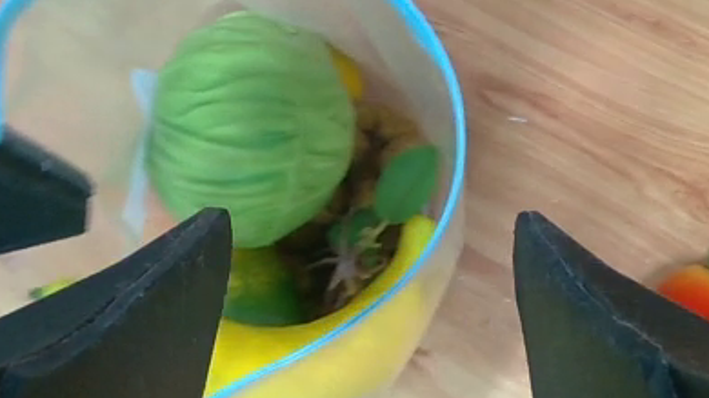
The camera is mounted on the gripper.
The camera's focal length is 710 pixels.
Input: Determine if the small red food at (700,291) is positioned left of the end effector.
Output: no
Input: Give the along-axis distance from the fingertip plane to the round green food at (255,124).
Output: 88 millimeters along the approach axis.
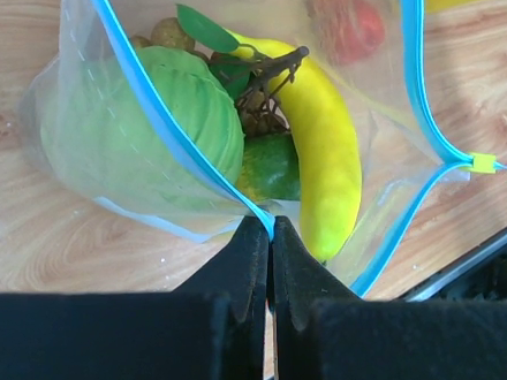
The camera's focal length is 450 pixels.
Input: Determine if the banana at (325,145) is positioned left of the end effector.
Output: no
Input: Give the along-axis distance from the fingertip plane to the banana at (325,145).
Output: 82 millimeters along the approach axis.
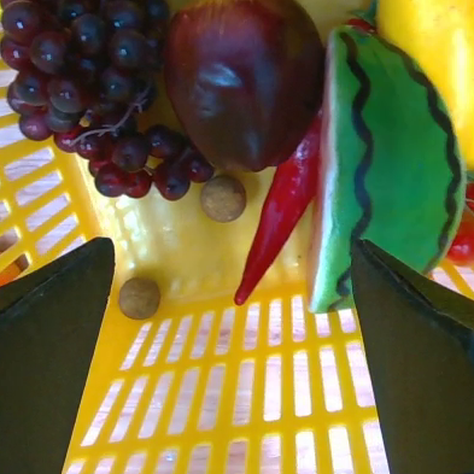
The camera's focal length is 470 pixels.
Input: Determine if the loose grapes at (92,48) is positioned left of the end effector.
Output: yes
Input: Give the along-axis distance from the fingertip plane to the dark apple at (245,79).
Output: 85 millimeters along the approach axis.
